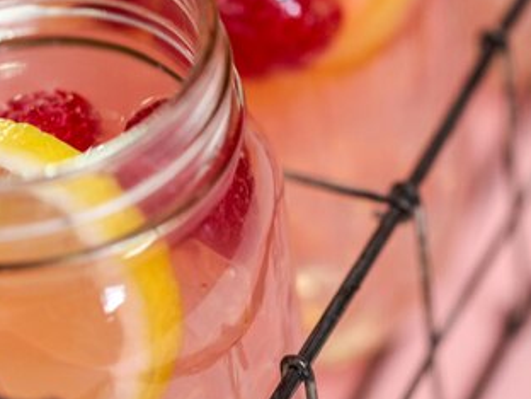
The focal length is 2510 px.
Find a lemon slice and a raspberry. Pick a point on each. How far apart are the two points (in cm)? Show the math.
Lemon slice: at (38, 309), depth ~ 39.4 cm
Raspberry: at (228, 203), depth ~ 41.1 cm
Difference across the image ~ 3.4 cm
Depth difference = 41.1 - 39.4 = 1.7 cm
Total distance = sqrt(difference across the image**2 + depth difference**2) = sqrt(3.4**2 + 1.7**2) = 3.8 cm
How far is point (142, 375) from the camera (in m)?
0.400
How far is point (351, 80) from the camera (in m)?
0.482
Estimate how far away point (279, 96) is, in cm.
47.5
